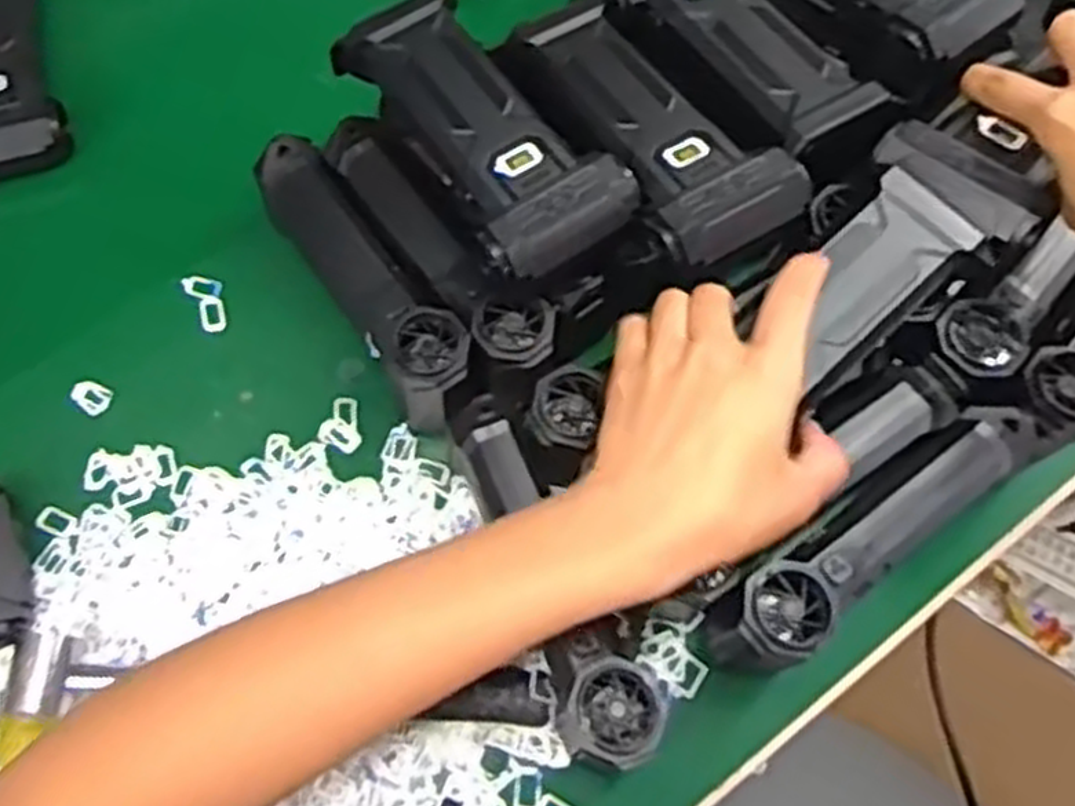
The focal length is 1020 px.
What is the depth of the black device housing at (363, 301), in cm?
50.0
